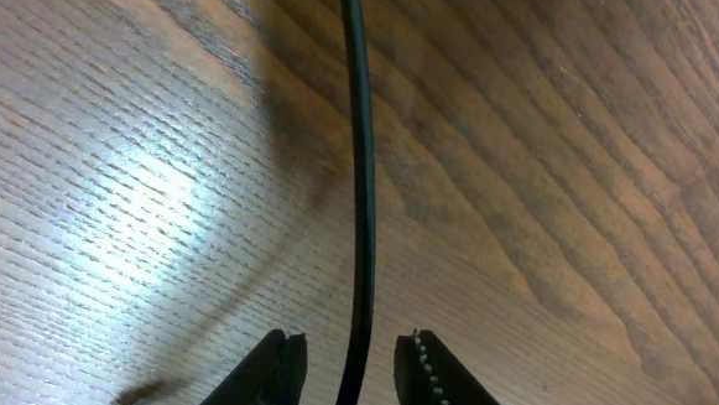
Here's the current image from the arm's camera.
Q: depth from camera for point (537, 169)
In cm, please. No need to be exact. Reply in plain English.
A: From where the picture was taken, point (537, 169) is about 15cm away.
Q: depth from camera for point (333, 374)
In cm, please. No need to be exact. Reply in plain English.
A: From where the picture was taken, point (333, 374) is about 17cm away.
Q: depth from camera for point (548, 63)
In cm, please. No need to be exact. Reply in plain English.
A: From where the picture was taken, point (548, 63) is about 13cm away.
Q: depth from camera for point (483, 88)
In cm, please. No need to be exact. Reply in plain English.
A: From where the picture was taken, point (483, 88) is about 13cm away.
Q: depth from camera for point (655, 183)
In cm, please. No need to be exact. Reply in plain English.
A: From where the picture was taken, point (655, 183) is about 16cm away.
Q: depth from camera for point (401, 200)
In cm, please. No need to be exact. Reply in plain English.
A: From where the picture was taken, point (401, 200) is about 14cm away.
